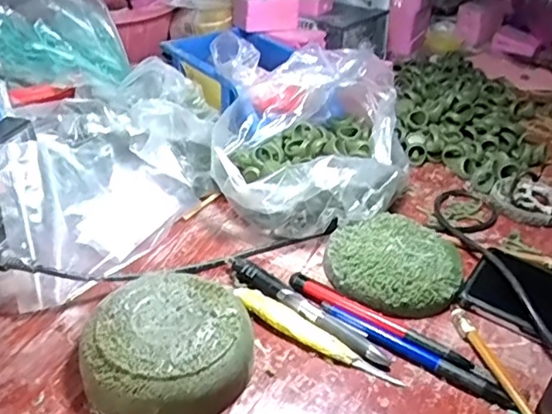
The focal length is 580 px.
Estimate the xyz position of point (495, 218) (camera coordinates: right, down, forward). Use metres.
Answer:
(0.207, 0.011, 0.546)

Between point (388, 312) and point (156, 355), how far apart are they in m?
0.174

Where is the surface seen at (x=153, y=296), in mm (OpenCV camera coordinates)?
(-80, 58, 377)

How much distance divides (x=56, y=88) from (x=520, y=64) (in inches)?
27.50

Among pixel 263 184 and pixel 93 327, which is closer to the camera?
pixel 93 327

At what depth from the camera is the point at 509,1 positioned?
107.8 centimetres

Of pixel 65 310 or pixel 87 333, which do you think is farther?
pixel 65 310

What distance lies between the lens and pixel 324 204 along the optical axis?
0.480 metres

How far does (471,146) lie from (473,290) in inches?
9.34

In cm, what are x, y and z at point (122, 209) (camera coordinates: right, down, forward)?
(-12.9, 0.2, 48.6)

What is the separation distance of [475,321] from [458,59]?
53.1 cm

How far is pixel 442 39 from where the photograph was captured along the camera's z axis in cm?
100.4

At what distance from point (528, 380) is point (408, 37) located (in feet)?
2.158

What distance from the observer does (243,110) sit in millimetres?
559

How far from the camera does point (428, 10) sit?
37.02 inches

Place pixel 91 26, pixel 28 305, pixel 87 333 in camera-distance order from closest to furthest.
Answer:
pixel 87 333, pixel 28 305, pixel 91 26

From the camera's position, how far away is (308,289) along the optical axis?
1.428ft

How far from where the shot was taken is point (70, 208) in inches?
19.90

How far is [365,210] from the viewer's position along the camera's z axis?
1.602 ft

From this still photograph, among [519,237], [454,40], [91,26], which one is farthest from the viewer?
[454,40]

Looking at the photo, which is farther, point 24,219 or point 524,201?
point 524,201

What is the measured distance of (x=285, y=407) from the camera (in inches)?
13.94

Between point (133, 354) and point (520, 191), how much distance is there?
41.6 centimetres
